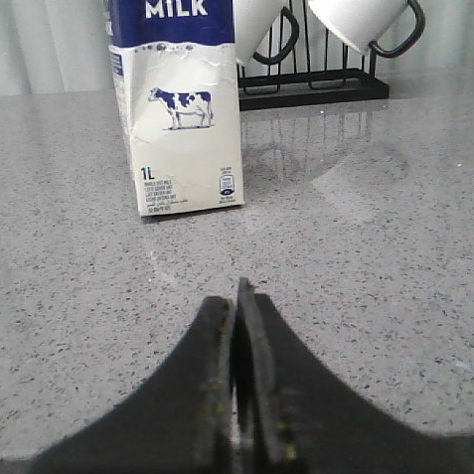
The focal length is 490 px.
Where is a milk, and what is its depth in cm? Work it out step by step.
Position in the image: (179, 109)
Opposite edges: (119, 108), (237, 101)
Apparent size = sqrt((237 - 119)**2 + (108 - 101)**2) = 118 px
Physical size ~ 7.5 cm
Distance = focal length * physical size / apparent size = 490 * 7.5 / 118 = 31.1 cm
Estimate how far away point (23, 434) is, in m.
0.184
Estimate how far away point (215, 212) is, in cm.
34.3
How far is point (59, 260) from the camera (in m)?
0.297
